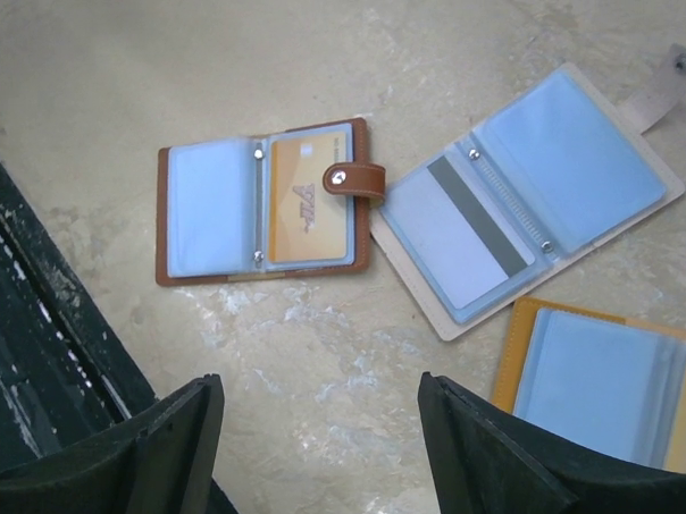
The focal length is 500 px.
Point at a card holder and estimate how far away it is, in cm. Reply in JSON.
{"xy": [264, 202], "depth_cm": 33.5}
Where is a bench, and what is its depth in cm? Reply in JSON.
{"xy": [122, 91], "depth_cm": 39.7}
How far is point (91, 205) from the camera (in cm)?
38.9
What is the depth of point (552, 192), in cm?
28.7
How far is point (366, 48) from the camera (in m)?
0.342
